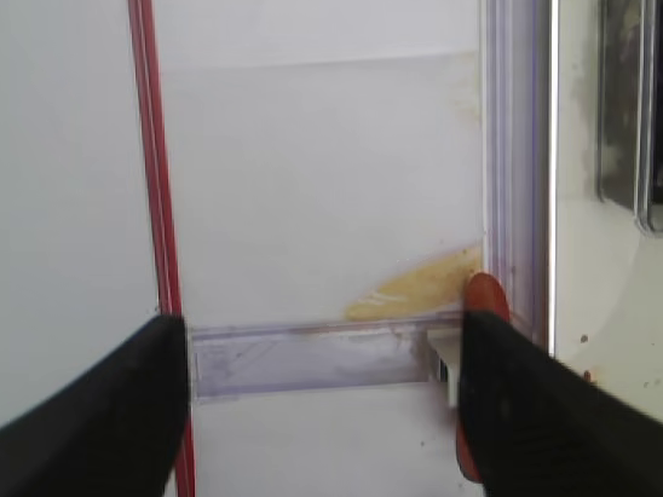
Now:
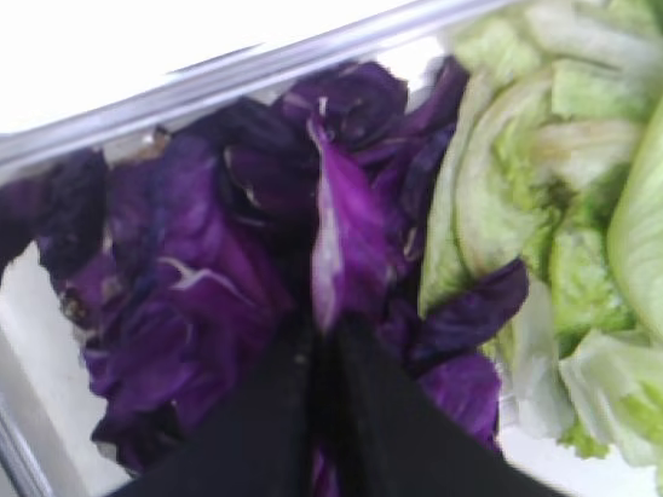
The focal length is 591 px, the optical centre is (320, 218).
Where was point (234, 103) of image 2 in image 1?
out of view
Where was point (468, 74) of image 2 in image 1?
out of view
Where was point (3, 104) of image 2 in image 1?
out of view
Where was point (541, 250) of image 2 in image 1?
out of view
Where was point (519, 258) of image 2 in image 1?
out of view
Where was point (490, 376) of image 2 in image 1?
out of view
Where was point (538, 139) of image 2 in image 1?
out of view
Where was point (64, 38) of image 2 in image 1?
out of view
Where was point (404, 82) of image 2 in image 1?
out of view
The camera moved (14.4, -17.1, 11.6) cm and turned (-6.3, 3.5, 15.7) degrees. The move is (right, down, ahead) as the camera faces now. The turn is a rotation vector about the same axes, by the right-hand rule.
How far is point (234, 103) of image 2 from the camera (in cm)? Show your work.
In image 1: out of view, so can't triangulate
Depth ≈ 13.1 cm
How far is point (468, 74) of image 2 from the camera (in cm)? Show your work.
In image 1: out of view, so can't triangulate
Depth ≈ 14.4 cm
